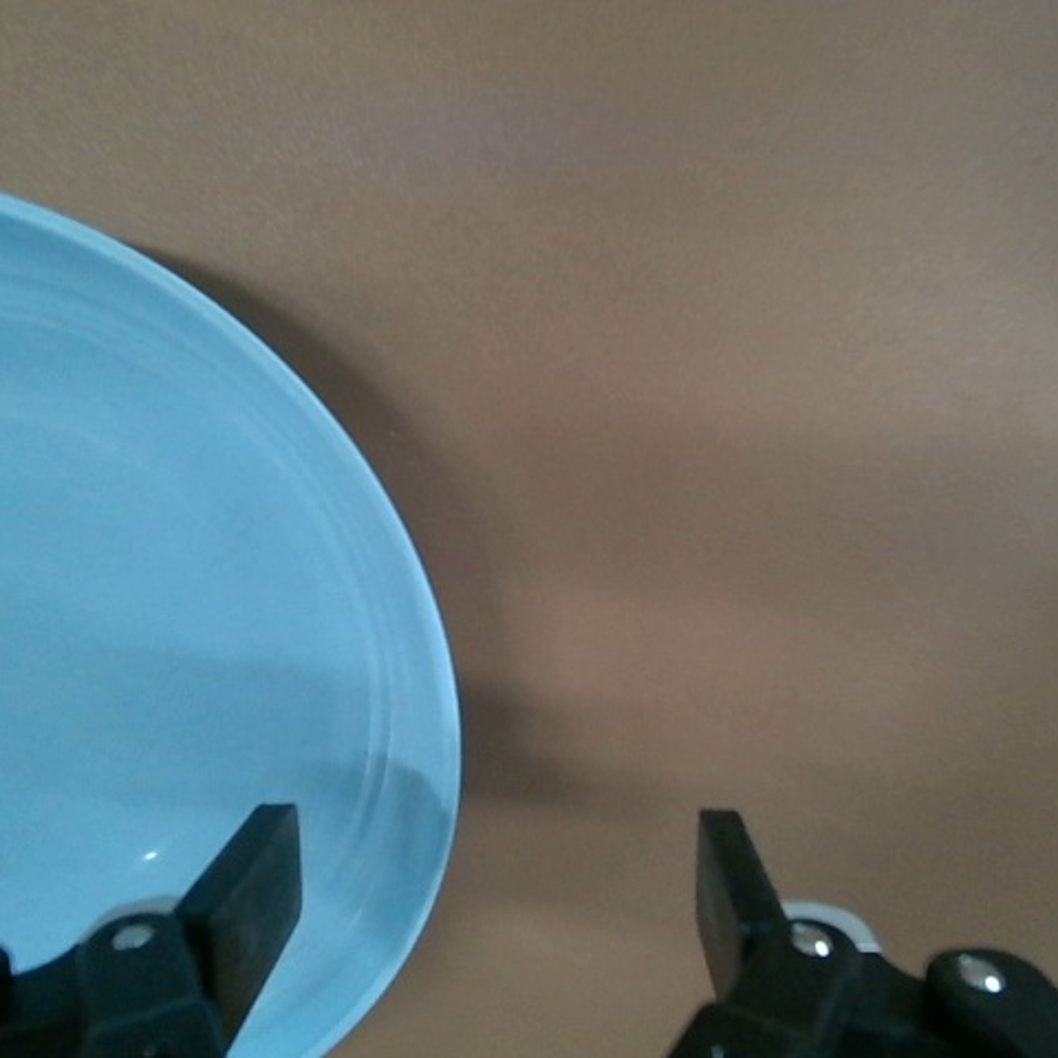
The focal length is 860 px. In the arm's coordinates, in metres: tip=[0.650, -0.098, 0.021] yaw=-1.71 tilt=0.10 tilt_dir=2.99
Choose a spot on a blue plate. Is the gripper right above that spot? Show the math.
Blue plate: at (146, 616)
Where the gripper would land: (511, 776)
Gap right in the image ~ -0.073 m
Gap up in the image ~ 0.040 m
Image right, in the arm's axes = (cos(yaw), sin(yaw)) = (cos(-1.71), sin(-1.71)) = (-0.139, -0.990)
Image up, in the arm's axes = (-sin(yaw), cos(yaw)) = (0.990, -0.139)
Move = gap right * image right + gap up * image up = -0.073 * (-0.139, -0.990) + 0.040 * (0.990, -0.139) = (0.050, 0.067) m
Goal = tip + move = (0.650, -0.098) + (0.050, 0.067) = (0.700, -0.031) m
Length of the move = sqrt(0.050**2 + 0.067**2) = 0.084 m
Lined up (within 0.02 m)? 0.084 >= 0.02, so no
